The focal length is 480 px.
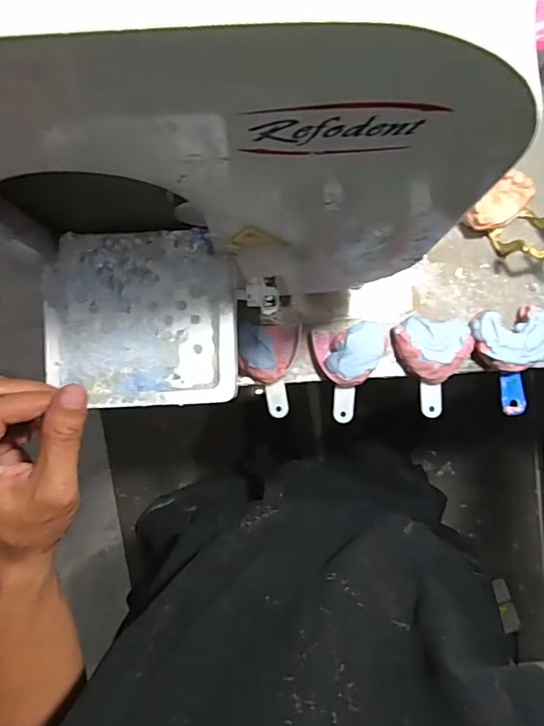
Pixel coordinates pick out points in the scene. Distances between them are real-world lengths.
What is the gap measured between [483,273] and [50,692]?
51.2 cm

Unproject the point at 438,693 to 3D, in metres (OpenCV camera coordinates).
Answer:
(0.086, 0.169, 0.248)

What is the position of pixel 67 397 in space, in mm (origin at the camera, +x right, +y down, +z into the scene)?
(-114, 19, 269)

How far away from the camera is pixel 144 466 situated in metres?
1.348

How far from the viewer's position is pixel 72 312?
0.329m

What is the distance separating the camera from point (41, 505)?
0.269 m

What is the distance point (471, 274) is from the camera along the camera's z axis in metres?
0.502

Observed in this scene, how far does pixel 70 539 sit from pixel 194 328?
50.94 inches

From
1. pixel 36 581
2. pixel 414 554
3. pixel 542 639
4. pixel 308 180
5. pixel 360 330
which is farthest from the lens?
pixel 542 639

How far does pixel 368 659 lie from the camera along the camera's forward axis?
0.273m

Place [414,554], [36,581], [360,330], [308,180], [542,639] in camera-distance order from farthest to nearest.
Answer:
[542,639] > [360,330] > [414,554] > [36,581] > [308,180]

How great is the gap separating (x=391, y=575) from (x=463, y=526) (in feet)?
3.832

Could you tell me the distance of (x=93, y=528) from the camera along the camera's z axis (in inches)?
55.63

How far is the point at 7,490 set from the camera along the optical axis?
272 millimetres

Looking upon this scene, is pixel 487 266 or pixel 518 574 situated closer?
pixel 487 266

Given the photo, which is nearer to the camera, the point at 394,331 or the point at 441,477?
the point at 394,331

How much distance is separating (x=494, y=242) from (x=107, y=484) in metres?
1.264

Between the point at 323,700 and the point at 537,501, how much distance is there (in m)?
1.342

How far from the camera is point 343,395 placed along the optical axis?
0.497m

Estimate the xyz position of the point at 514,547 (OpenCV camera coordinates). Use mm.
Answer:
(678, 515, 1351)

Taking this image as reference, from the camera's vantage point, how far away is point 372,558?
356mm

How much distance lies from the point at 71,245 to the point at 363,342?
275 mm
